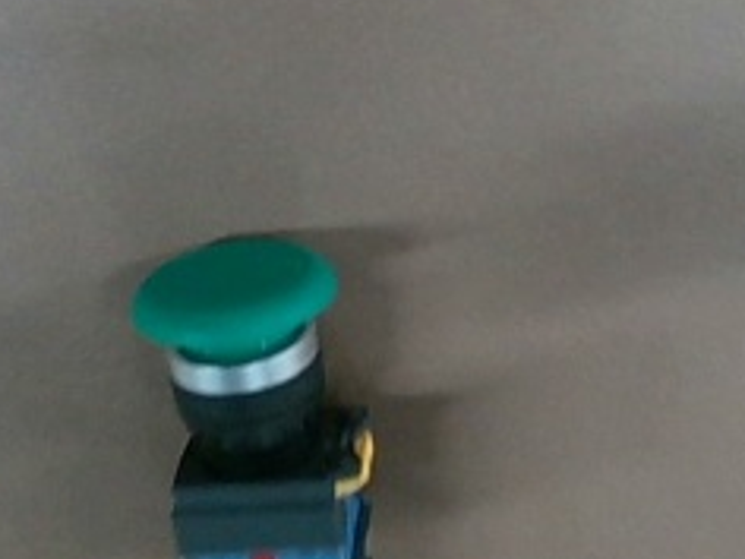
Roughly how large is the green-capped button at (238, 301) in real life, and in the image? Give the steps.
Actual size: about 3.8 cm
Endpoints: (134, 301), (333, 301)
Size in pixels = 333 - 134 = 199 px
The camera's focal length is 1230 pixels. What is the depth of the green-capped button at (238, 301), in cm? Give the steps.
Depth = focal length * actual size / size in pixels = 1230 * 3.8 / 199 = 23.5 cm
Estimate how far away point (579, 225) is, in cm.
24.2
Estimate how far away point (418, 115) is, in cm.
23.8
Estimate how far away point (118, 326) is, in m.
0.255
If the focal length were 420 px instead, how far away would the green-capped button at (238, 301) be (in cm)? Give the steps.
Depth = focal length * actual size / size in pixels = 420 * 3.8 / 199 = 8.0 cm
